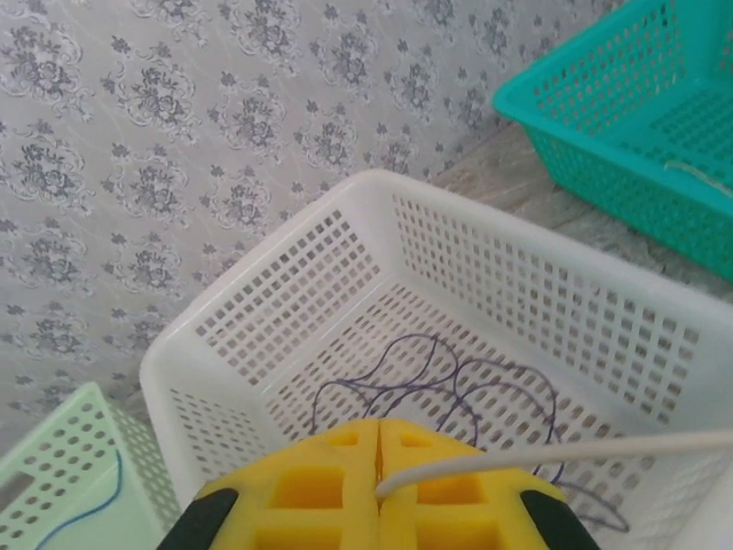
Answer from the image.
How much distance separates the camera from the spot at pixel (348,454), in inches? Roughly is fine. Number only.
3
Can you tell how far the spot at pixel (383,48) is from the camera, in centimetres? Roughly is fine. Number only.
46
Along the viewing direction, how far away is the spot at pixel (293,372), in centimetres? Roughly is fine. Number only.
42
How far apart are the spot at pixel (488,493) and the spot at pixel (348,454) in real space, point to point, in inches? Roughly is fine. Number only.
1
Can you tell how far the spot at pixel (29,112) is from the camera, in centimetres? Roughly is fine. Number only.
36
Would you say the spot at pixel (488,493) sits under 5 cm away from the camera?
No
